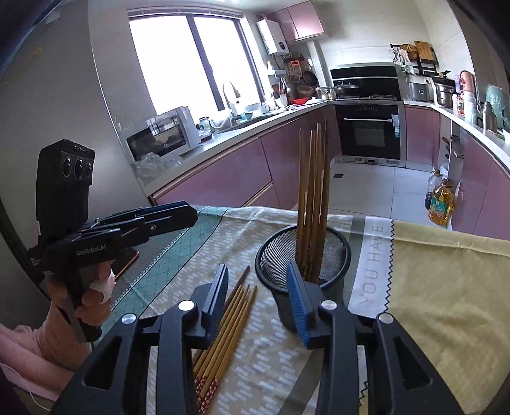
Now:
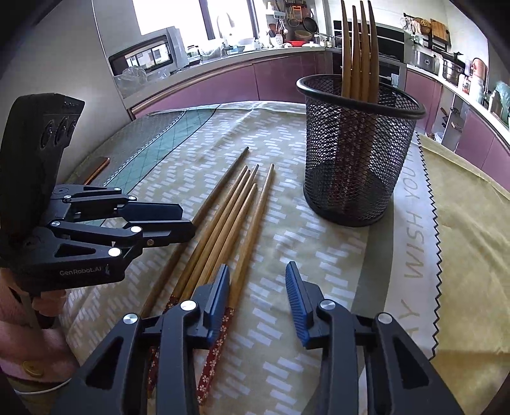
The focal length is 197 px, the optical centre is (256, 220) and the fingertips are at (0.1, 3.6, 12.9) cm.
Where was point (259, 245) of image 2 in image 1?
[244, 345]
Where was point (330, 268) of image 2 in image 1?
[285, 362]
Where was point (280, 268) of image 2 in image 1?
[256, 360]
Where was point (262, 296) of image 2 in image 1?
[243, 375]
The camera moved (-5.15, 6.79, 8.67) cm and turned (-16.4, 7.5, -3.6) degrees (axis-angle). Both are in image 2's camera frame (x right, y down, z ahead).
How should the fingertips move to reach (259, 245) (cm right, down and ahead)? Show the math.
In image 1: (244, 345)
Lens distortion: large, but it mostly cancels out here
With the camera's turn undone = (244, 345) rotated by (16.4, -7.5, 3.6) degrees = (215, 276)
Disparity in x = 215 − 259 = -44 px
Pixels from centre = 215 − 256 = -41 px
Depth = (focal length × move right − pixels from centre × move ahead) / disparity = (197 × (-5.15) − (-41) × 8.67) / (-44) = (-1014.55 − (-355.47)) / (-44) = -659.08 / (-44) = 15.0 cm
Right of the camera = (x − centre x) × depth / focal length = (259 − 256) × 15.0 / 197 = 0.2 cm
Down from the camera = (y − centre y) × depth / focal length = (245 − 220) × 15.0 / 197 = 1.9 cm
From the fingertips = (right, down, depth) − fingertips = (0.2, 1.9, 15.0) − (0.1, 3.6, 12.9) = (0.1, -1.7, 2.1) cm
Would closing now pinch that exact spot? no
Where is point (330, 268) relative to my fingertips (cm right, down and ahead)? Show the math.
In image 1: (285, 362)
Lens distortion: large, but it mostly cancels out here
With the camera's turn undone = (285, 362) rotated by (16.4, -7.5, 3.6) degrees = (251, 289)
Disparity in x = 251 − 330 = -79 px
Pixels from centre = 251 − 256 = -5 px
Depth = (focal length × move right − pixels from centre × move ahead) / disparity = (197 × (-5.15) − (-5) × 8.67) / (-79) = (-1014.55 − (-43.35)) / (-79) = -971.2 / (-79) = 12.3 cm
Right of the camera ≈ 4.9 cm
Down from the camera ≈ 3.2 cm
From the fingertips = (right, down, depth) − fingertips = (4.9, 3.2, 12.3) − (0.1, 3.6, 12.9) = (4.8, -0.4, -0.6) cm
Would closing now pinch that exact spot? maybe
